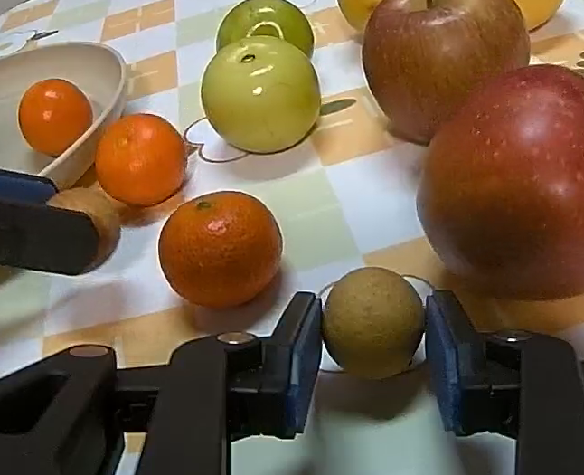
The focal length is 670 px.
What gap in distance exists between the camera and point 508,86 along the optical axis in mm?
141

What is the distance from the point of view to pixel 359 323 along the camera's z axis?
14.0 cm

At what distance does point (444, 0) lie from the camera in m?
0.223

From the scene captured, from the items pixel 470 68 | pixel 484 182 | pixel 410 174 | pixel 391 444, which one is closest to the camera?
pixel 484 182

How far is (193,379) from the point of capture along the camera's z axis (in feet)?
0.296

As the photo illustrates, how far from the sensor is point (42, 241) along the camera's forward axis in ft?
0.587

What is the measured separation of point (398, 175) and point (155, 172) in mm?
91

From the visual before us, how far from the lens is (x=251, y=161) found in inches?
10.94

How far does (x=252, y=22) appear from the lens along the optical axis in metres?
0.293

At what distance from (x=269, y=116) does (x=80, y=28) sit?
0.292 m

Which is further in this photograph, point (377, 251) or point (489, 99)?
point (377, 251)

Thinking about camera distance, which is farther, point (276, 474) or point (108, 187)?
point (108, 187)

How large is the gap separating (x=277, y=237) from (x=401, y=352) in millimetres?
75

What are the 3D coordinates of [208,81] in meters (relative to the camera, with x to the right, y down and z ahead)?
(-0.034, -0.062, 0.266)

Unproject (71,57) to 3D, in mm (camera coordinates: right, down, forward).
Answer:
(-128, -99, 365)

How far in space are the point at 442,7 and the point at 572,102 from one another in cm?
10.1

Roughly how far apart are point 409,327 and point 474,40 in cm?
11.7

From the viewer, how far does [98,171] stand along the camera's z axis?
0.843 ft

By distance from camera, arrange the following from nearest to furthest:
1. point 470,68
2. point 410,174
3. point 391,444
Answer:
point 391,444, point 470,68, point 410,174

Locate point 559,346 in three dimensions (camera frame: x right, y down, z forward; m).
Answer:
(0.039, 0.017, 0.095)

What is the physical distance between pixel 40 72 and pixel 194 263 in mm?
239

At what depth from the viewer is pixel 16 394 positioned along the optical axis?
8.4cm

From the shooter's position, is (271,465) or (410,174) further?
(410,174)
